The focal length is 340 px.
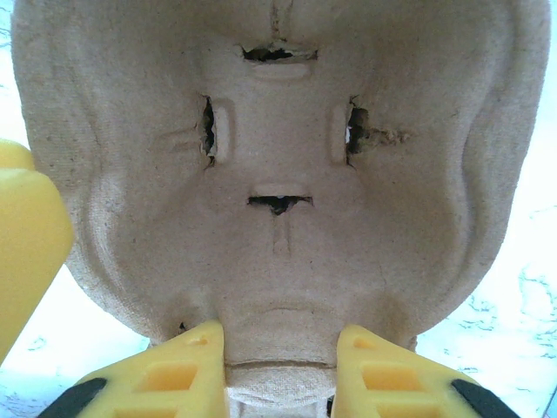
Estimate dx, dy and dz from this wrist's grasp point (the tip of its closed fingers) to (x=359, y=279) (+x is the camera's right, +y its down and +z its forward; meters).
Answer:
(0.022, -0.017, 0.002)

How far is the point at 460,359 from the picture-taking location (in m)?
0.175

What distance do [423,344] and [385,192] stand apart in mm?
111

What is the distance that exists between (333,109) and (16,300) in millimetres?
93

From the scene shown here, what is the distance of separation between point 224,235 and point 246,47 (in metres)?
0.057

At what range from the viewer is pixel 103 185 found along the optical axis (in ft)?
0.251

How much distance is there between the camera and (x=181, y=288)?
3.61 inches

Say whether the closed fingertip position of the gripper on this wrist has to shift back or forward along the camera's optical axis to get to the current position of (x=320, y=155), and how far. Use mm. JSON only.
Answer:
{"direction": "forward", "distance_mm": 20}

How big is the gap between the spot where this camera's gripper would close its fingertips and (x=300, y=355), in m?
0.012

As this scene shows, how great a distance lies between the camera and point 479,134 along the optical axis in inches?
2.86

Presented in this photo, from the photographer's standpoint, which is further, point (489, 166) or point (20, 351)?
point (20, 351)

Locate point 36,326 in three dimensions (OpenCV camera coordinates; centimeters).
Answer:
(-12.5, 5.9, 17.5)

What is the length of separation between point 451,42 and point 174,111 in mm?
71

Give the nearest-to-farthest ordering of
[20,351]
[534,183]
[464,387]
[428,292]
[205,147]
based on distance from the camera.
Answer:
1. [464,387]
2. [428,292]
3. [205,147]
4. [534,183]
5. [20,351]

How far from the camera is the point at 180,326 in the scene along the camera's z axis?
9.1 centimetres

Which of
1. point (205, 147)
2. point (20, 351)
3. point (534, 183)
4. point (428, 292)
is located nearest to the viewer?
point (428, 292)

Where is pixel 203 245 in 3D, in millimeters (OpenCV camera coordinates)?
(-22, 10, 102)

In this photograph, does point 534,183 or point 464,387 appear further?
point 534,183

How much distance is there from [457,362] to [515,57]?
0.161 meters

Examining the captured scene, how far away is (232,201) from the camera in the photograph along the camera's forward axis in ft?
0.370

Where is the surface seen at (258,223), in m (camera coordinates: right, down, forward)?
(-0.006, 0.004, 0.109)

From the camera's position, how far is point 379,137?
0.326 ft

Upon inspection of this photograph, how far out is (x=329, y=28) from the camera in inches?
3.72

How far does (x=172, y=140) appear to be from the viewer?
3.81 inches

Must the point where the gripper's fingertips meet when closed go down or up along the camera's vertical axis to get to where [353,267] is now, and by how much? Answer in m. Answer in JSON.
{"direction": "up", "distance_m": 0.020}

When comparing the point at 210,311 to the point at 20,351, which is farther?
the point at 20,351

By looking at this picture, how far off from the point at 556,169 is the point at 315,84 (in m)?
0.119
